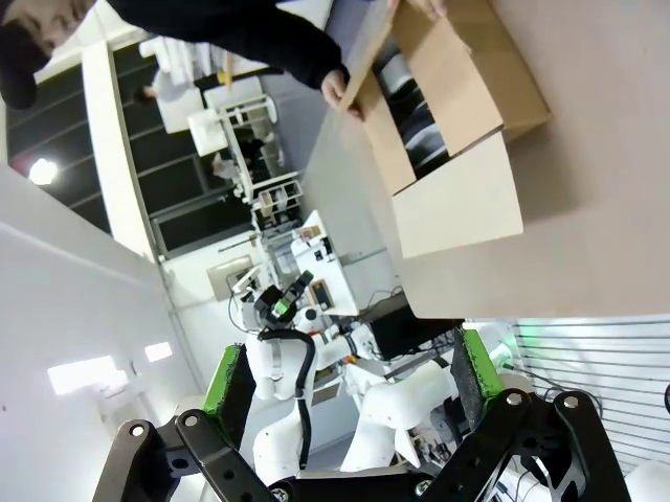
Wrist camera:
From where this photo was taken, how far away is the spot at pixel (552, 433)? approx. 0.08 m
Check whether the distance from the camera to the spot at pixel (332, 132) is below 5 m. yep
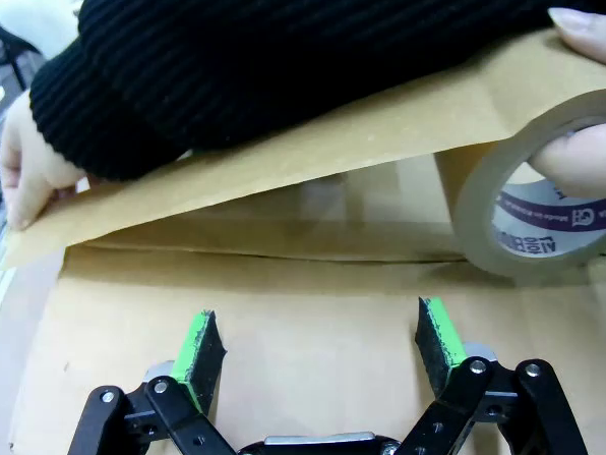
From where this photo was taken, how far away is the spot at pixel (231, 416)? approx. 0.13 m
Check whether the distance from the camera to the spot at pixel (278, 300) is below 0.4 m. yep
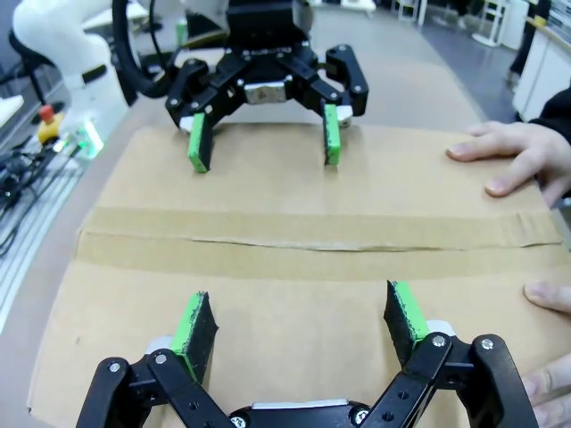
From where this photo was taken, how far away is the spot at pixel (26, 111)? approx. 1.95 m
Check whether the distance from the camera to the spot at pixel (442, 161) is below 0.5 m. yep
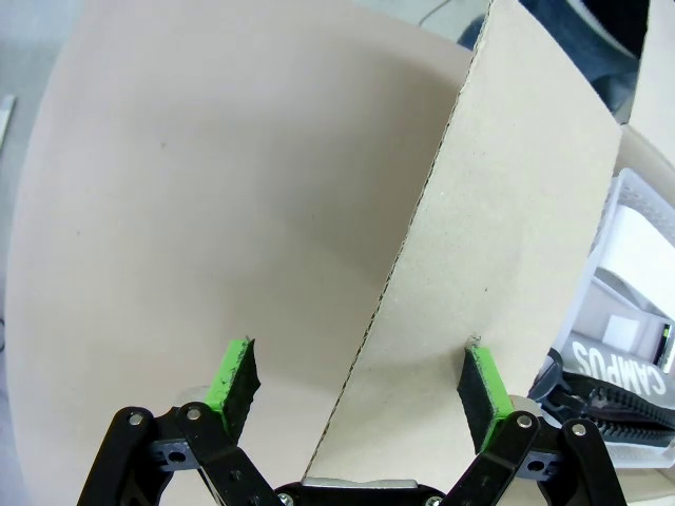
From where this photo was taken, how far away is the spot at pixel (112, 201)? approx. 0.25 m
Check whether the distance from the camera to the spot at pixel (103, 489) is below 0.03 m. nope
